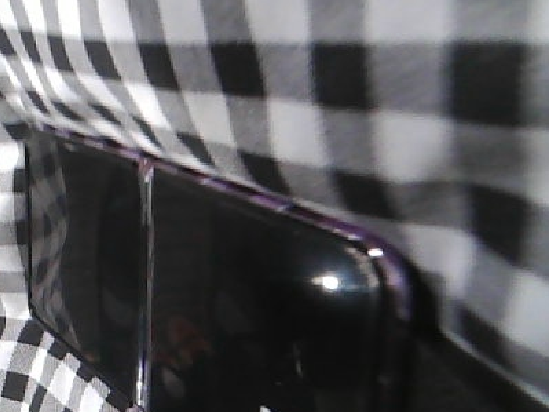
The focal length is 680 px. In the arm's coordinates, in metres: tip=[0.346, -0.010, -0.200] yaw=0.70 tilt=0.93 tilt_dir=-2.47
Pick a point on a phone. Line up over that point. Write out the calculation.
Phone: pixel (252, 356)
Going straight down, the gripper lands at: (274, 344)
Error right in the picture ≈ -0.007 m
Error up in the picture ≈ -0.006 m
Picture right, in the arm's axes = (cos(yaw), sin(yaw)) = (cos(0.70), sin(0.70)) = (0.765, 0.644)
Picture up, in the arm's axes = (-sin(yaw), cos(yaw)) = (-0.644, 0.765)
Move = error right × picture right + error up × picture up = -0.007 × (0.765, 0.644) + (-0.006) × (-0.644, 0.765) = (-0.001, -0.009) m
Target = tip + move = (0.346, -0.010) + (-0.001, -0.009) = (0.345, -0.019) m
Length of the move = √((-0.001)² + (-0.009)²) = 0.009 m
Lined up before the move (within 0.02 m)? 0.009 < 0.02, so yes
